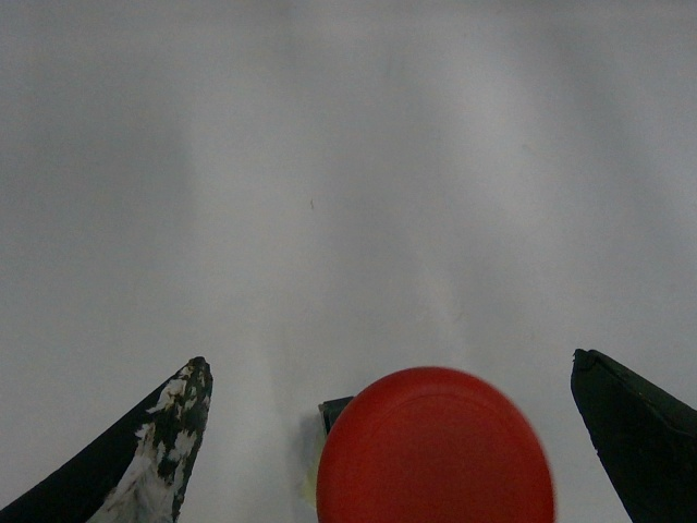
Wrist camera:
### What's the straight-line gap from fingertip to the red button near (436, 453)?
~0.030 metres

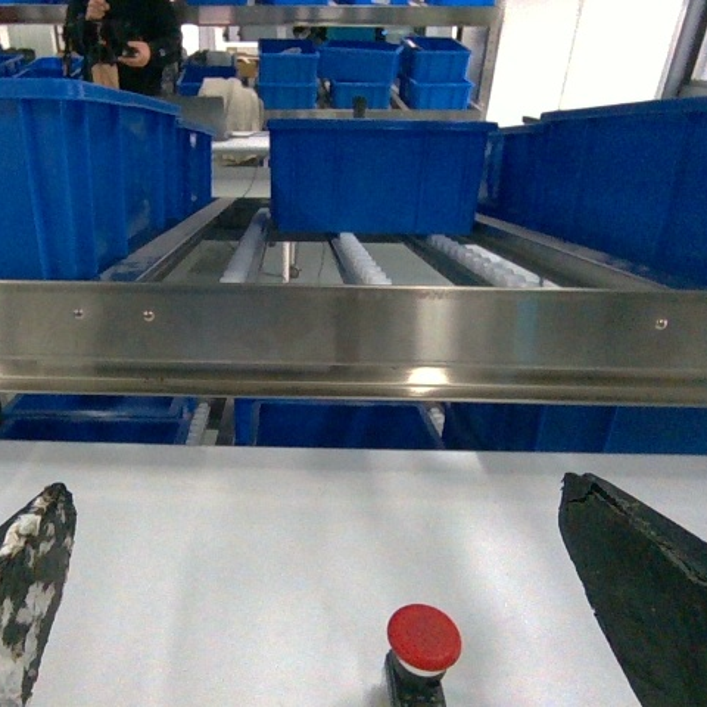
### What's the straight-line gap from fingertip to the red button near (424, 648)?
~0.246 metres

